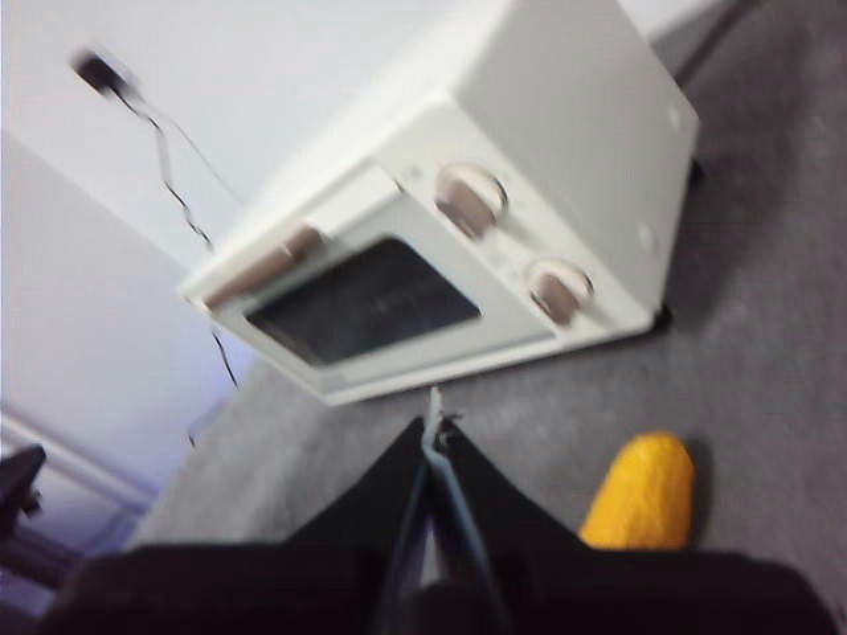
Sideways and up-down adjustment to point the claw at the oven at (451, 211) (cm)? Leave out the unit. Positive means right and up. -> (0.9, 1.4)
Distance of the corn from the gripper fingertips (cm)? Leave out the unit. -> 17.7
